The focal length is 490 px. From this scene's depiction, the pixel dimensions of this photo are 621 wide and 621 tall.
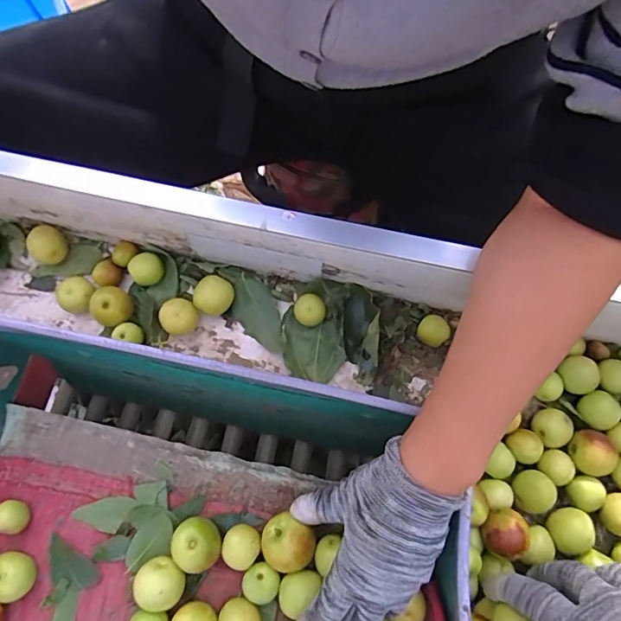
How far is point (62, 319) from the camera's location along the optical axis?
0.461 metres

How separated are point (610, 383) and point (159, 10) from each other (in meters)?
0.525

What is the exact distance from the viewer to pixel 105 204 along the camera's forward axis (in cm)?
39.1

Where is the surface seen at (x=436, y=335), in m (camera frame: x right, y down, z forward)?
(0.114, 0.022, 0.439)

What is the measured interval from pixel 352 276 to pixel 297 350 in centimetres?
8.6

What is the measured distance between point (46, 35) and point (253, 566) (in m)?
0.483

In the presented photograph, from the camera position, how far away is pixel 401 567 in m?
0.309

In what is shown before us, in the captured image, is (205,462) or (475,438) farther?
(205,462)

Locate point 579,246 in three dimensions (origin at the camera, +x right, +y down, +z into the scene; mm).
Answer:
(164, -39, 296)

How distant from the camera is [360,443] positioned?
1.643ft

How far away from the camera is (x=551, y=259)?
299 mm

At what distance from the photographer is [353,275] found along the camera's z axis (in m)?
0.424

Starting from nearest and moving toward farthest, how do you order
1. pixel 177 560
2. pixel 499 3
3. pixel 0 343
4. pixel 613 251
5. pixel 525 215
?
pixel 499 3 → pixel 613 251 → pixel 525 215 → pixel 177 560 → pixel 0 343

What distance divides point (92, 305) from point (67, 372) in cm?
11.4

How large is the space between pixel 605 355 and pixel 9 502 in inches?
20.57

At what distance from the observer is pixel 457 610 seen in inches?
12.44

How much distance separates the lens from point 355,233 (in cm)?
37.3

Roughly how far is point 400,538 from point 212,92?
40.0 cm

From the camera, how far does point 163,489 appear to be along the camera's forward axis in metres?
0.407

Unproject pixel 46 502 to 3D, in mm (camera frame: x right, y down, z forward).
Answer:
(-220, 160, 406)

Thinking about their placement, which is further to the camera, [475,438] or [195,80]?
[195,80]

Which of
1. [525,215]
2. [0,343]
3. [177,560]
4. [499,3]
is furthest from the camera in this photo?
[0,343]
